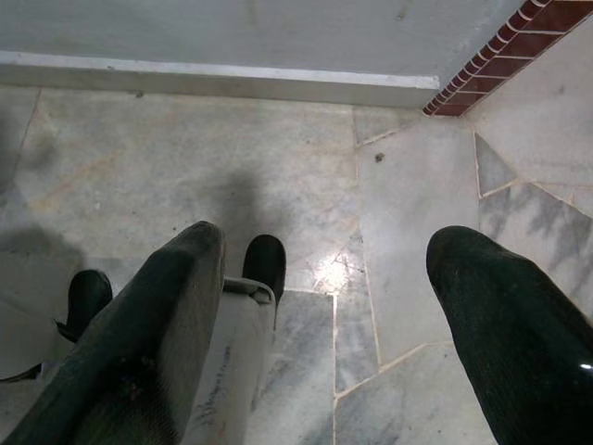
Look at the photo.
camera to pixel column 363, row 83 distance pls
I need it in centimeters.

Its depth is about 58.0 cm.

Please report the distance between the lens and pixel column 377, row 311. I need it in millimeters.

Maybe 638 mm.

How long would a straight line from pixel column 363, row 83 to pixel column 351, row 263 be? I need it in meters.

Straight line: 0.292 m.

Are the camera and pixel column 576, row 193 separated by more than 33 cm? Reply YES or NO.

YES

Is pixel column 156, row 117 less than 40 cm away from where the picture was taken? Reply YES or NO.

NO

